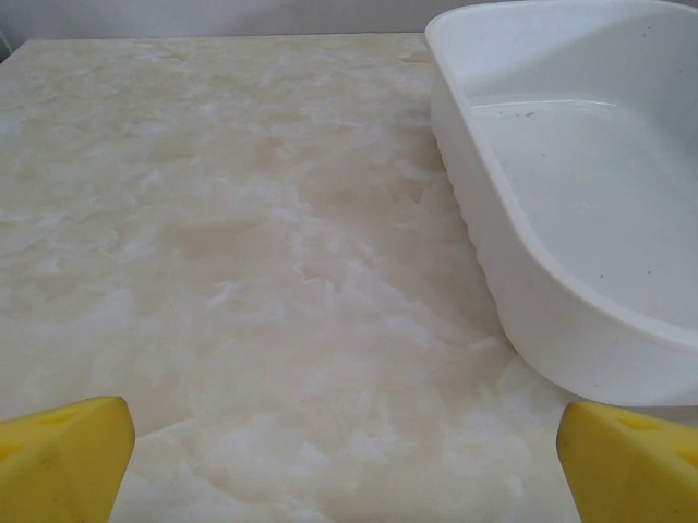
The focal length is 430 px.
Distance of the white tub at (522, 272) from the lens?
13.8 cm
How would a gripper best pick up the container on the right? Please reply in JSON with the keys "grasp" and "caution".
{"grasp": "pinch the rim of one side wall, with one finger inside and one outside", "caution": "keep it level and avoid squeezing the wall too hard"}
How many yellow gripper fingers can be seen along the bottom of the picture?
Two yellow fingers
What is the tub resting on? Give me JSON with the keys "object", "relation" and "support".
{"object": "tub", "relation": "on", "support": "marble-patterned surface"}
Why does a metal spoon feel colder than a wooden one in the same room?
Metal conducts heat away from your hand faster than wood does.
